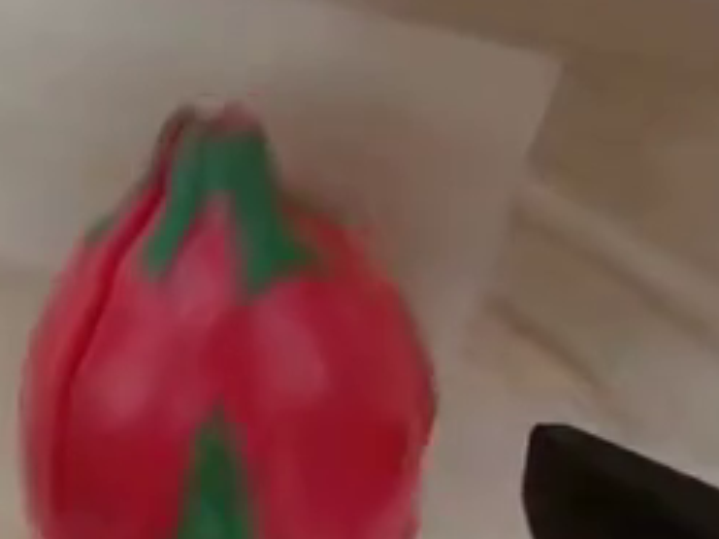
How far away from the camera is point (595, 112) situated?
119 mm

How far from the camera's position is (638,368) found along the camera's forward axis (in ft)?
0.424

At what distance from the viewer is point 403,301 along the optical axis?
12.4 cm

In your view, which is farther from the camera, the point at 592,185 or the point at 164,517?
the point at 592,185

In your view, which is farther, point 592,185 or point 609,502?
point 592,185

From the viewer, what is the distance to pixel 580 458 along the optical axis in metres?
0.103

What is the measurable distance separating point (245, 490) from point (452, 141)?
0.050 m

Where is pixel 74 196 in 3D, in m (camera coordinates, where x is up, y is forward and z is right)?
(0.010, 0.125, -0.039)

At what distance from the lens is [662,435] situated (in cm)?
13.2

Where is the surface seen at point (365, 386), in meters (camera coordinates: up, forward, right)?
(-0.013, 0.106, 0.000)

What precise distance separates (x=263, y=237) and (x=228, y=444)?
0.075 ft

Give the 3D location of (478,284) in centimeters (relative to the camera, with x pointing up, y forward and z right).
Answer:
(-0.2, 12.6, 1.5)

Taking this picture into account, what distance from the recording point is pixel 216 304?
101 mm

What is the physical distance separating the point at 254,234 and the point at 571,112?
42 mm

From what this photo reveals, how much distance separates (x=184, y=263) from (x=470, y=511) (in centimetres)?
6.0

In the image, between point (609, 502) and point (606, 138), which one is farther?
point (606, 138)

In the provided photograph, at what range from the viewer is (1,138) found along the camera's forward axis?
0.402 feet

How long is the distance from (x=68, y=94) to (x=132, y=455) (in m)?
0.050

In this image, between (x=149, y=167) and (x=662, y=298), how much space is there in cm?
6.6

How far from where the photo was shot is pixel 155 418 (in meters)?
0.100

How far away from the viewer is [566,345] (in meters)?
0.129
